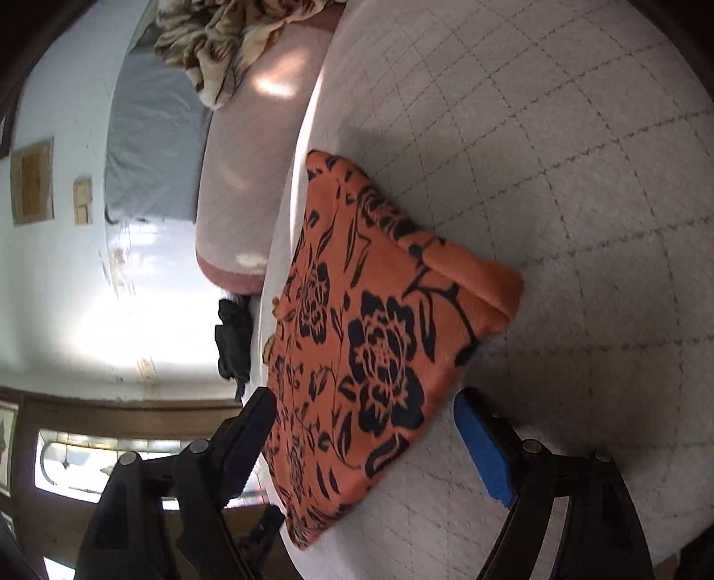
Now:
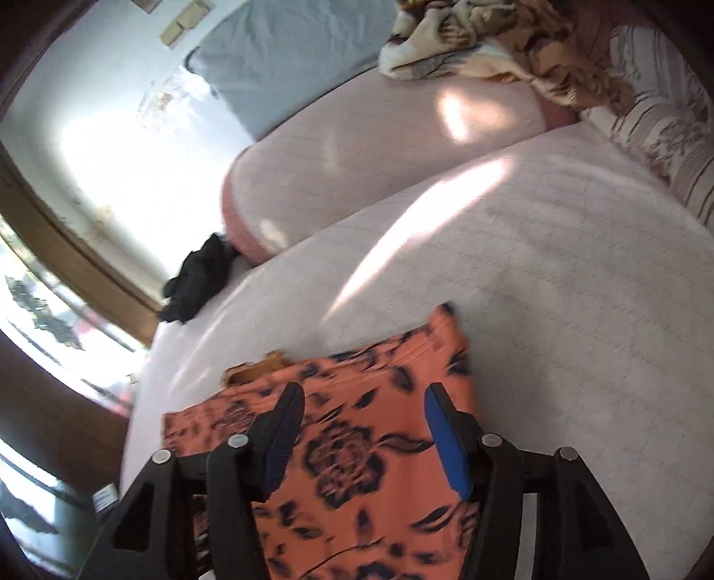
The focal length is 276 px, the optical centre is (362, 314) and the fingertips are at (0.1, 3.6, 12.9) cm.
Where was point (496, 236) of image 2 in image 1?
[328, 108]
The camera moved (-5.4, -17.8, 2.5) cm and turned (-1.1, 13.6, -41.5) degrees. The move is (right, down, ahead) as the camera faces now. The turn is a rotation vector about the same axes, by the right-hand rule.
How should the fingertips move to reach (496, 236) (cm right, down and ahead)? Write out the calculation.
In image 1: (328, 108)
Lens distortion: too large to triangulate
Depth ≈ 26.0 cm
Right of the camera ≈ 14.2 cm
Down from the camera ≈ -8.3 cm
Offset = (right, down, depth) - fingertips = (14.2, -8.3, 26.0) - (0.1, 3.6, 12.9) = (14.1, -11.9, 13.1) cm
Between the fingers? no
